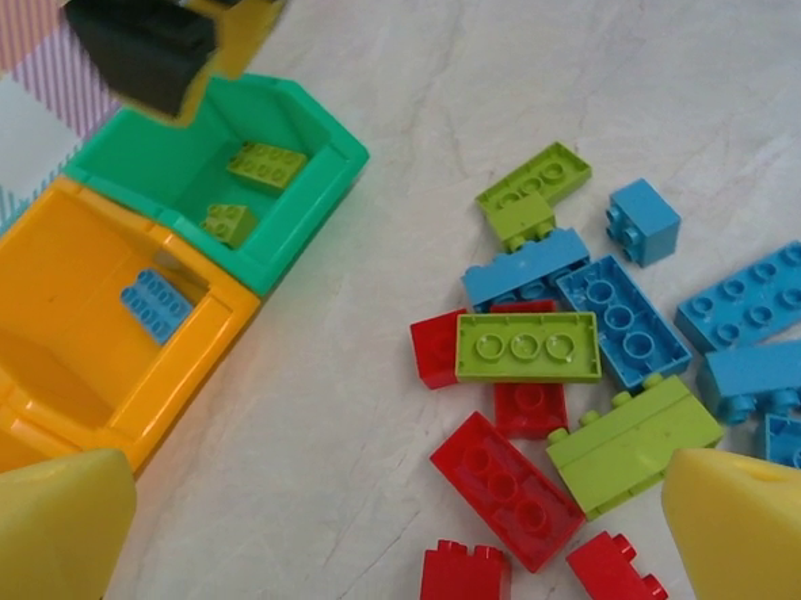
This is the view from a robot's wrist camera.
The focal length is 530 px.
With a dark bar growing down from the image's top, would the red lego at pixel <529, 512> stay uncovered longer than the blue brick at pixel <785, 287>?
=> yes
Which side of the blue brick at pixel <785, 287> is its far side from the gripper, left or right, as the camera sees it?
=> right
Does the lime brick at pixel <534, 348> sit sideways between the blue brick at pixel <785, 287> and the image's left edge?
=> yes
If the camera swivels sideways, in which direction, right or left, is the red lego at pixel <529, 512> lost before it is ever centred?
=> left
